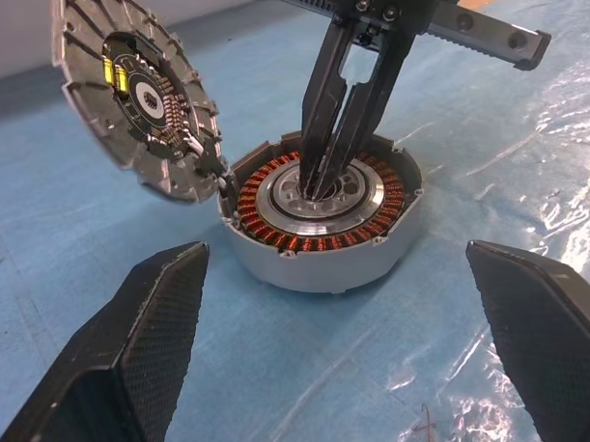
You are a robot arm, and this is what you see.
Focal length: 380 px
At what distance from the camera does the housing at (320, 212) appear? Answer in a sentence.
From where the picture was taken, the housing at (320, 212) is about 15.7 cm away.

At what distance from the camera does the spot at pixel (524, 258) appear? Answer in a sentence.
From where the picture was taken, the spot at pixel (524, 258) is about 8.2 cm away.

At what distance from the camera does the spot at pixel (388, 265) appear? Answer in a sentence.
From where the picture was taken, the spot at pixel (388, 265) is about 15.4 cm away.

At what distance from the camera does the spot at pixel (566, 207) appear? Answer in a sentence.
From where the picture was taken, the spot at pixel (566, 207) is about 18.7 cm away.

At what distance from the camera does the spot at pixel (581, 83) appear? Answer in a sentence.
From where the picture was taken, the spot at pixel (581, 83) is about 28.5 cm away.

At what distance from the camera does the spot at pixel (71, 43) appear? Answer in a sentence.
From where the picture was taken, the spot at pixel (71, 43) is about 10.2 cm away.

